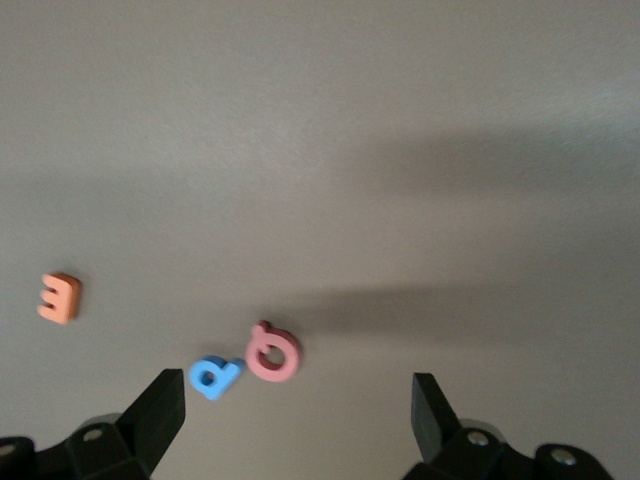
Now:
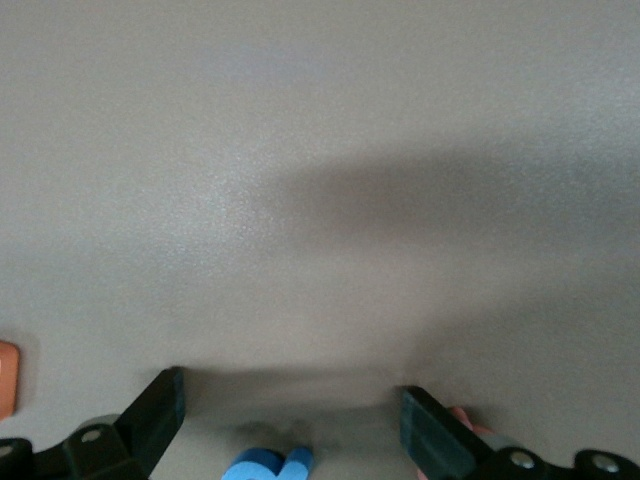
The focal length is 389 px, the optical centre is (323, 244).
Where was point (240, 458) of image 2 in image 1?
[201, 358]
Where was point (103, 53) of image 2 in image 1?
[142, 120]
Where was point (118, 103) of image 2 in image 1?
[149, 150]
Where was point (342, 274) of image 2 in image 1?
[267, 267]
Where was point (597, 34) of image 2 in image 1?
[416, 160]
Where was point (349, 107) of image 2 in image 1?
[280, 176]
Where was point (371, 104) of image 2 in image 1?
[293, 177]
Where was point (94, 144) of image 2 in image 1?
[133, 172]
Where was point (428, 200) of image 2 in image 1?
[318, 234]
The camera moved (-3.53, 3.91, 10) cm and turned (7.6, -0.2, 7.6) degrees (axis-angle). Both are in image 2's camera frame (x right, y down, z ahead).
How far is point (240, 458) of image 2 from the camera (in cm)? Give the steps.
Same point in image 1: (201, 358)
Lens distortion: small
Corrected for the turn = (201, 358) rotated by (-7.6, 0.2, -7.6) degrees = (217, 433)
Parallax in y = 433 − 458 = -25 px
Pixels from centre = 433 − 244 = 189 px
Depth = (focal length × move down − pixels from centre × move ahead) ÷ parallax = (389 × 3.91 − 189 × 10) ÷ (-25) = (1520.99 − 1890) ÷ (-25) = -369.01 ÷ (-25) = 14.8 cm
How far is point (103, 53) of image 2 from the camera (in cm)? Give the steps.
Same point in image 1: (142, 120)
Lens distortion: small
Corrected for the turn = (142, 120) rotated by (-7.6, 0.2, -7.6) degrees = (138, 199)
Parallax in y = 199 − 53 = 146 px
Pixels from centre = 199 − 244 = -45 px
Depth = (focal length × move down − pixels from centre × move ahead) ÷ parallax = (389 × 3.91 − (-45) × 10) ÷ 146 = (1520.99 − (-450)) ÷ 146 = 1970.99 ÷ 146 = 13.5 cm
